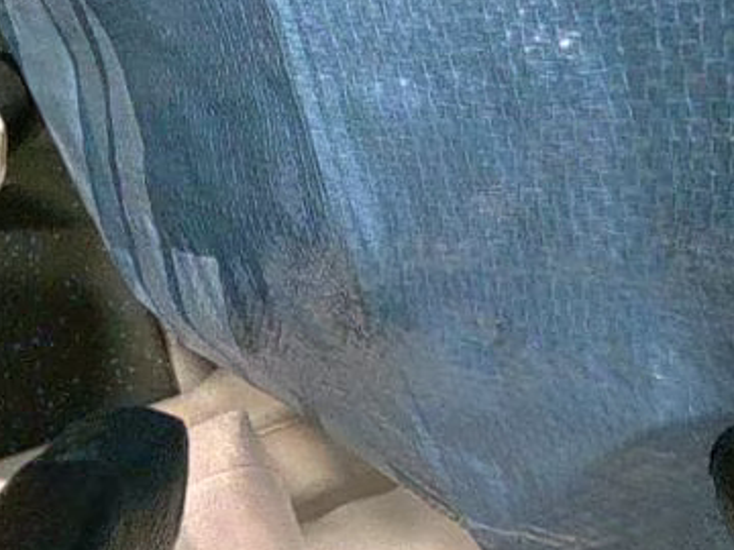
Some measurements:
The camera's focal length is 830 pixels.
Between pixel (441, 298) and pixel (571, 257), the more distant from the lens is pixel (441, 298).
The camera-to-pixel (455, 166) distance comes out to 11.7 centimeters.
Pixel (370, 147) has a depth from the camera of 13.0 centimeters.
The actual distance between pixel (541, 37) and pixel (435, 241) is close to 4.2 centimeters.
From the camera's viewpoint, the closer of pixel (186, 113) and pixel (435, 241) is pixel (435, 241).
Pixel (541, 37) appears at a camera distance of 9.5 centimeters.
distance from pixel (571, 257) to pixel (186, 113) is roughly 11.2 centimeters
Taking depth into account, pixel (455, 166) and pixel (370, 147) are 1.8 centimeters apart.
